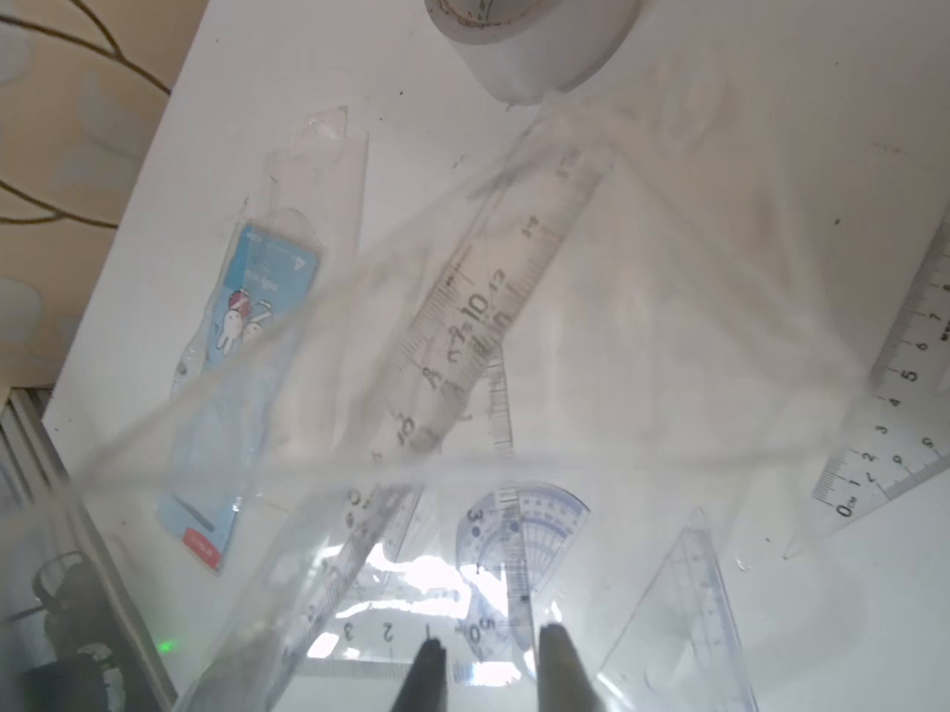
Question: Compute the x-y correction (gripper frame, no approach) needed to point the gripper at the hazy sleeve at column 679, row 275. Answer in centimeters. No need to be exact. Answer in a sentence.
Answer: To center the hazy sleeve at column 679, row 275 on the tool axis, the gripper moves 8cm to the right and 3cm up.

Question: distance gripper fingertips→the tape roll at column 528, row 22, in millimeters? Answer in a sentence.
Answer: The tape roll at column 528, row 22 lies roughly 222mm from the fingertips.

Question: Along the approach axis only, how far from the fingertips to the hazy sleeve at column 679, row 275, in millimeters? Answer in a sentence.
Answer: The axial distance from the jaws to the hazy sleeve at column 679, row 275 is 147mm.

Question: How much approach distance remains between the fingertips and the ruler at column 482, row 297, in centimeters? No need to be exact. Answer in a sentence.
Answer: Projected onto the approach axis, the distance from the fingertips to the ruler at column 482, row 297 comes to 19cm.

